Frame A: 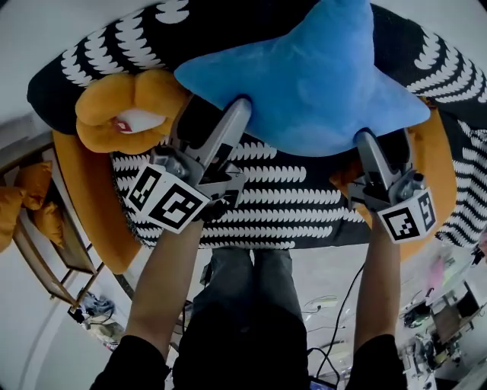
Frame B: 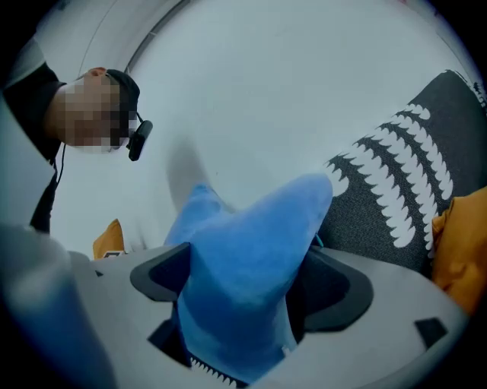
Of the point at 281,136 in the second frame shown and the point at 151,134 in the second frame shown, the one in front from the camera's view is the point at 281,136 in the second frame shown.
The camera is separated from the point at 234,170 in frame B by 10.3 inches.
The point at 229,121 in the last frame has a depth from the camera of 9.8 inches.
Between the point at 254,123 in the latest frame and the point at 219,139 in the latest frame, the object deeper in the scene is the point at 219,139 in the latest frame.
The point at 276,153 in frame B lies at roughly 8.7 inches from the camera.
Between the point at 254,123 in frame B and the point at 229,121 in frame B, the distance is 2.5 inches.
